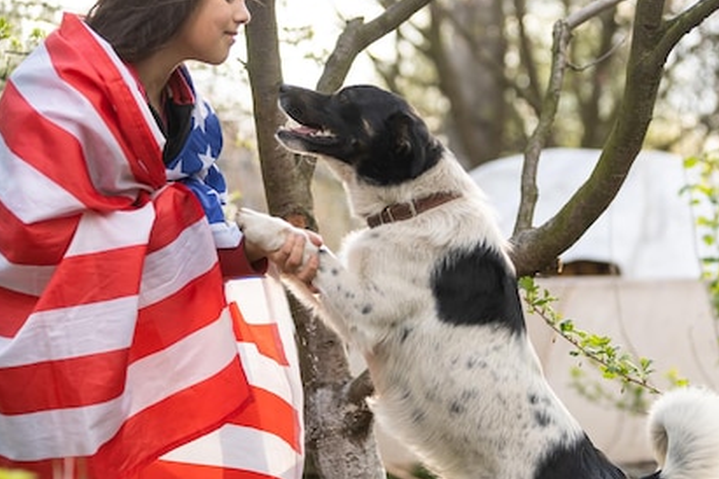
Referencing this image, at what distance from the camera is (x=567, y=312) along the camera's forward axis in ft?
26.4

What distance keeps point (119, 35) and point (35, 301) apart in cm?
62

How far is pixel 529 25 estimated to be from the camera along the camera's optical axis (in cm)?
1434

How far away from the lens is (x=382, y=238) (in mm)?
3042

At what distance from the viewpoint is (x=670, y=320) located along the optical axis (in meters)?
8.30

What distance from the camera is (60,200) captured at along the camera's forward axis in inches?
95.9

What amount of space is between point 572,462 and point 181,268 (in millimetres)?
1023

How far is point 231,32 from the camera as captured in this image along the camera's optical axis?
274cm

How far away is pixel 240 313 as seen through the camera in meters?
3.07

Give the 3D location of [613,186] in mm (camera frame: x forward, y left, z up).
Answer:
(2996, -612, 129)

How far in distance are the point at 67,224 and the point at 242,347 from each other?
721 millimetres

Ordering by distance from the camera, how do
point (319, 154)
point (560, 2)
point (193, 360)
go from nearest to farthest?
point (193, 360) → point (319, 154) → point (560, 2)

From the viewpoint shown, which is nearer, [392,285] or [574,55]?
[392,285]

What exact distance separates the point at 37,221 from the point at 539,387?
1251 mm

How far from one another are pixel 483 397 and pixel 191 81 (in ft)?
3.35

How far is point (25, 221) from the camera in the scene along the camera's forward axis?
2.43m

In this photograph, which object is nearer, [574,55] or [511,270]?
[511,270]

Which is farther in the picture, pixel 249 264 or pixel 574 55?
pixel 574 55

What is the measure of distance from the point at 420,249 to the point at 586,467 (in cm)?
65

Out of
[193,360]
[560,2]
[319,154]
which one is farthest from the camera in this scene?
[560,2]

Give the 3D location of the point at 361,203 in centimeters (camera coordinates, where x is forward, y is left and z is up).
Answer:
(318, 0, 9)

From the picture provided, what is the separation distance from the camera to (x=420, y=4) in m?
3.84

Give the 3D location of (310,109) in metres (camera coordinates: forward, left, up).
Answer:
(3.19, 0.13, 0.34)
